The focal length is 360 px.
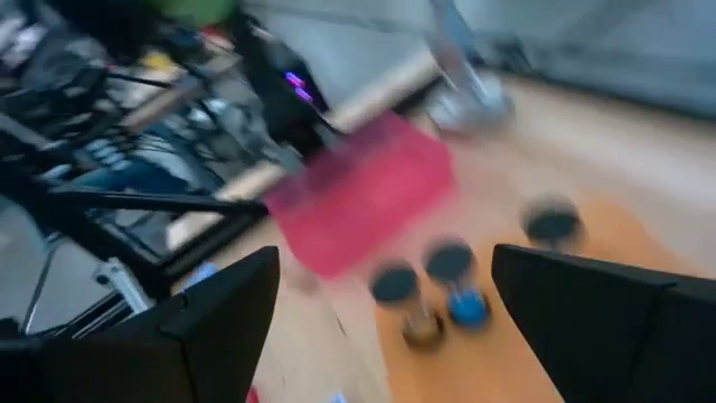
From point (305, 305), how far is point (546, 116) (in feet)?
1.47

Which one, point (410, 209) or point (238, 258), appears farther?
point (238, 258)

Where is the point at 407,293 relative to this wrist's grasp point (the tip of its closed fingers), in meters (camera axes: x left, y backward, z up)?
(-0.035, -0.210, -0.065)

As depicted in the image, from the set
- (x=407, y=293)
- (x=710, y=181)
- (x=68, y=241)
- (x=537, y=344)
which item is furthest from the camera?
(x=68, y=241)

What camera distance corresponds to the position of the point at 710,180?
1.243ft

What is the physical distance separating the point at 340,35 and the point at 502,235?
12.351ft

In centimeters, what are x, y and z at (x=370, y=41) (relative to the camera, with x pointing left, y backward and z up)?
(-13.5, -326.7, 141.6)

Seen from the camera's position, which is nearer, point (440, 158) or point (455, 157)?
point (440, 158)

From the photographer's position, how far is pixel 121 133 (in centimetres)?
180.4

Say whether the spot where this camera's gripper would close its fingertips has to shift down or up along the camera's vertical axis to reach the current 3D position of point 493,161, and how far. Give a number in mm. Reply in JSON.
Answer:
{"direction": "up", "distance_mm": 73}

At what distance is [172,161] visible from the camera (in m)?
2.05

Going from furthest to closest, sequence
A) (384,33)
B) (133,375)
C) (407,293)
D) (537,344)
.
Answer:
(384,33)
(407,293)
(537,344)
(133,375)

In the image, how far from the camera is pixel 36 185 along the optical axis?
0.49 meters

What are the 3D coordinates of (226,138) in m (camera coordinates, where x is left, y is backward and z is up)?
(0.988, -2.773, 0.466)

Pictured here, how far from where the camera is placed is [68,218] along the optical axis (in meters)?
0.53

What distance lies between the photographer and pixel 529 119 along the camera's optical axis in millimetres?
560

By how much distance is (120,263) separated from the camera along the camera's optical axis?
58.9 centimetres

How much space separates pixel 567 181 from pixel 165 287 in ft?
2.16

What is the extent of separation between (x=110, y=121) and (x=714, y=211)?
84.70 inches

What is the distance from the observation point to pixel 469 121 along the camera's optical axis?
1.860 feet

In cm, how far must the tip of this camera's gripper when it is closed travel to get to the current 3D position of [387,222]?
38.1

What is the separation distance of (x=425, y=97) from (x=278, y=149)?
0.992 ft

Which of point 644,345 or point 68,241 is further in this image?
point 68,241

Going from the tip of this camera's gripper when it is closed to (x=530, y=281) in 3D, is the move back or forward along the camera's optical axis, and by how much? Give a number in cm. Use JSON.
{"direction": "back", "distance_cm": 2.2}

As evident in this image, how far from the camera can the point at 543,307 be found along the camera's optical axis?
84mm

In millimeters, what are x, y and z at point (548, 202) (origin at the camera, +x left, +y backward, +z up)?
(-237, -444, -3)

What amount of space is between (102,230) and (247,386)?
23.94 inches
